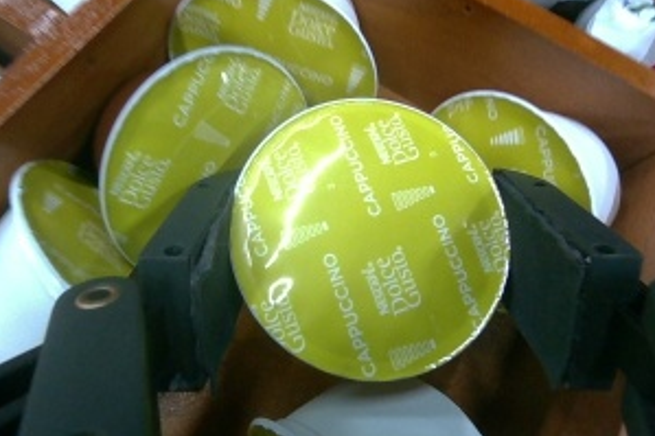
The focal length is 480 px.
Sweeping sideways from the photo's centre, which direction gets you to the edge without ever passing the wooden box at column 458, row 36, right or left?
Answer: left
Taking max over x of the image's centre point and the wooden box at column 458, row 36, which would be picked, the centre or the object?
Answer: the object
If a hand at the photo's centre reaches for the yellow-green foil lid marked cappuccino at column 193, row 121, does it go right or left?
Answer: left
